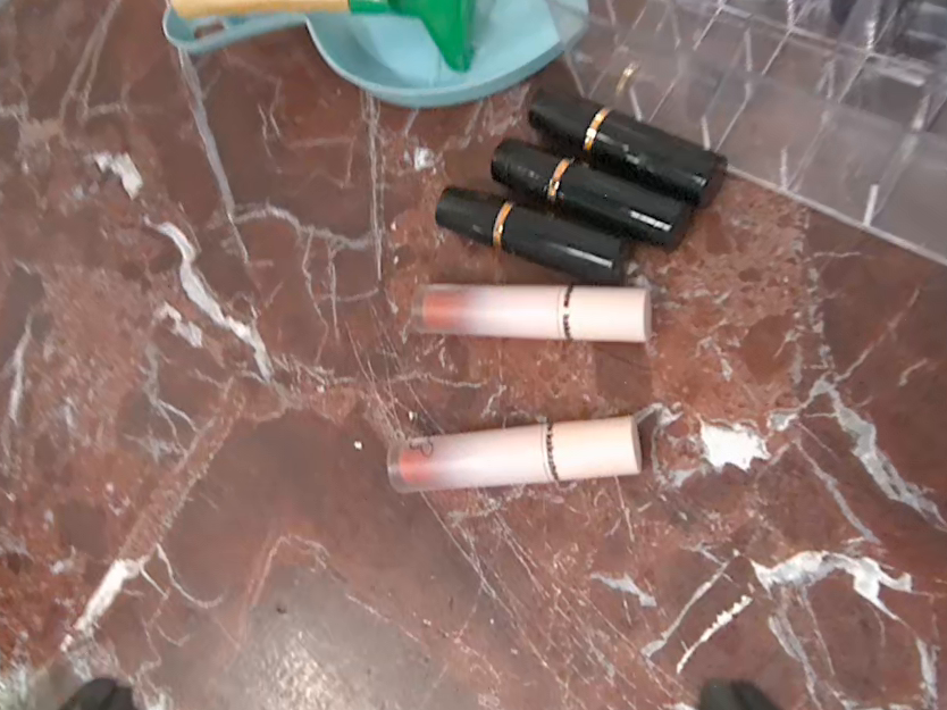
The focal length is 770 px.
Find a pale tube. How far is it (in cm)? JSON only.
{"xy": [531, 454], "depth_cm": 26.9}
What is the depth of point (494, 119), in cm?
34.4
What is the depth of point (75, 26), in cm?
50.4
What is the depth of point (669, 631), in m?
0.249
